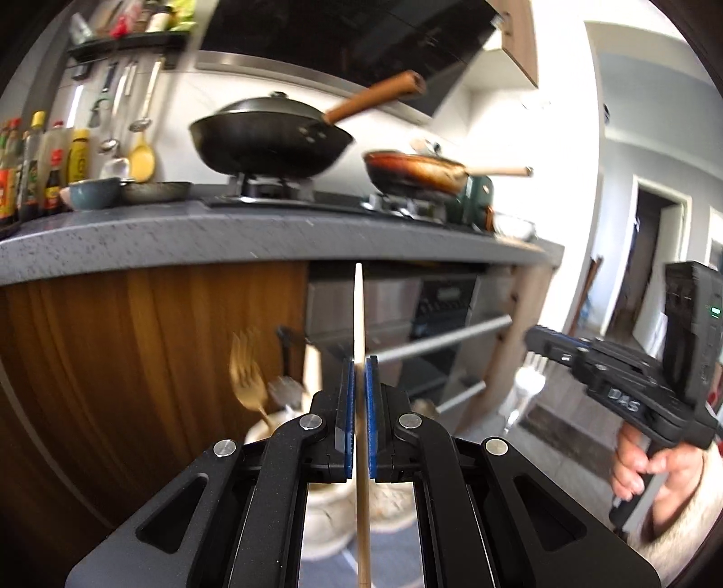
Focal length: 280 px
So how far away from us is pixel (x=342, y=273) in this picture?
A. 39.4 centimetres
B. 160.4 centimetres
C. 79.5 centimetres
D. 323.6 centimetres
A. 39.4 centimetres
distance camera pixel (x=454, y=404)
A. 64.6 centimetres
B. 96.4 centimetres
A. 64.6 centimetres
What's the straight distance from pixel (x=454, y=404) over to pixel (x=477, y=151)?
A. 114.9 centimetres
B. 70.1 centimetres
A. 114.9 centimetres
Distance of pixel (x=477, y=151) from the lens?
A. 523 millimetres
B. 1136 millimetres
B. 1136 millimetres
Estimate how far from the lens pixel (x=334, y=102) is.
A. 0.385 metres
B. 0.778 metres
B. 0.778 metres
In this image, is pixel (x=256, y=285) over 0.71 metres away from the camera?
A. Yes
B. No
B. No
